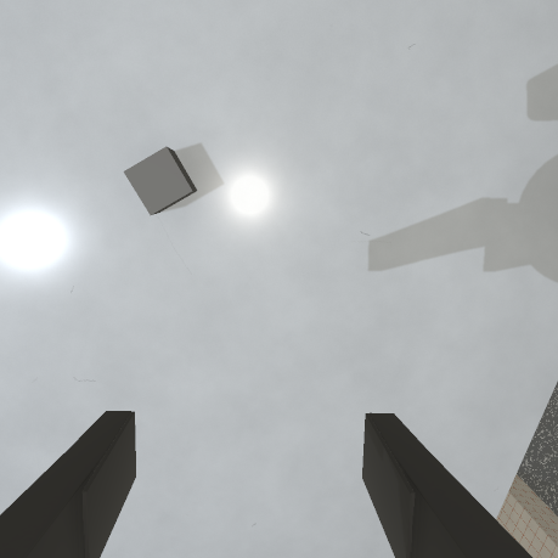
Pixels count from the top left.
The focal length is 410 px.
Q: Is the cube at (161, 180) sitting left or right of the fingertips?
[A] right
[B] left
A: [B]
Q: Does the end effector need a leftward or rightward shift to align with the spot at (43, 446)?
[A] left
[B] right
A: [A]
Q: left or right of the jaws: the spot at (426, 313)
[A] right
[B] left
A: [A]
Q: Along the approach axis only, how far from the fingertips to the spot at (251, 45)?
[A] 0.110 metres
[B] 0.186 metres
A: [B]
